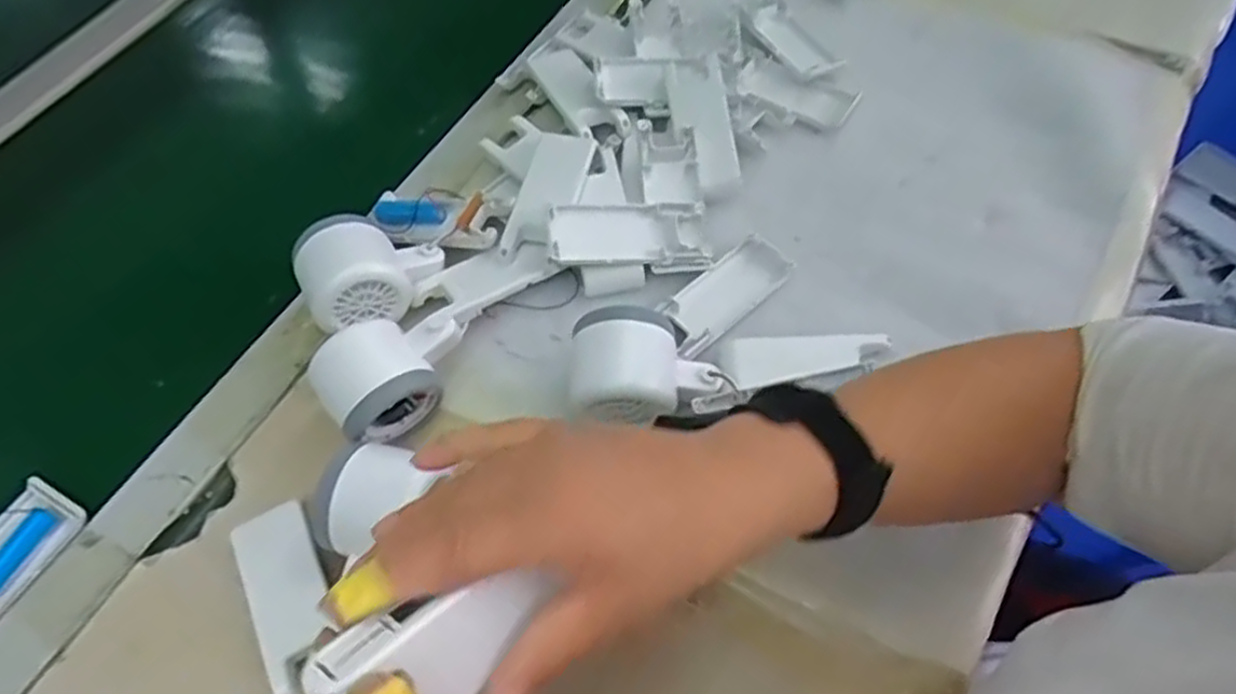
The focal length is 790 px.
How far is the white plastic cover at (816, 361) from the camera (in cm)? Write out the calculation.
Edges: (719, 364), (890, 350)
Real span ≈ 10.4 cm
Span in pixels = sqrt((890 - 719)^2 + (364 - 350)^2) = 172 px
Depth = focal length * real span / span in pixels = 790 * 10.4 / 172 = 47.8 cm
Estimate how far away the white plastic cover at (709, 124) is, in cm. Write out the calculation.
Edges: (691, 60), (716, 198)
Real span ≈ 9.5 cm
Span in pixels = sqrt((716 - 691)^2 + (198 - 60)^2) = 140 px
Depth = focal length * real span / span in pixels = 790 * 9.5 / 140 = 53.6 cm
